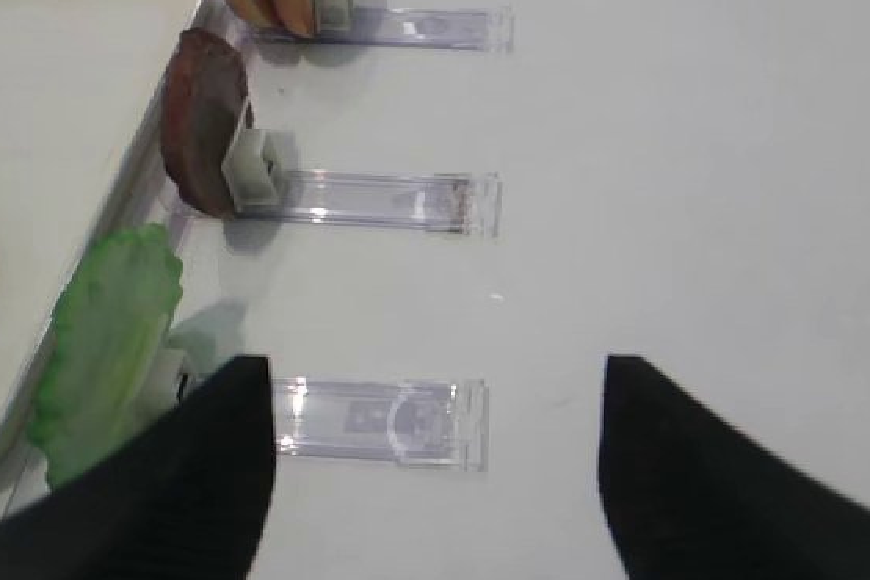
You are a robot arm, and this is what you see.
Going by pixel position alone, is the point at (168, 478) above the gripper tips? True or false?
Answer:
false
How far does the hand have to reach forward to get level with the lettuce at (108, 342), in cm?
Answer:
14.7 cm
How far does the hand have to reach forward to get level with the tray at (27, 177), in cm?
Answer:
31.4 cm
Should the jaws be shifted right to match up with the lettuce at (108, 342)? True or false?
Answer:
false
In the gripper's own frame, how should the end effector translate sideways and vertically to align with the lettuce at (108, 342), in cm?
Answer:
left 12.0 cm, down 6.9 cm
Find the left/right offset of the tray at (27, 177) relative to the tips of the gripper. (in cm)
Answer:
left 22.9 cm
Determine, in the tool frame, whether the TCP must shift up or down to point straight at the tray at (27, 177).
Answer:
down
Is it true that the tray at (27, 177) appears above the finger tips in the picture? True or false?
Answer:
true
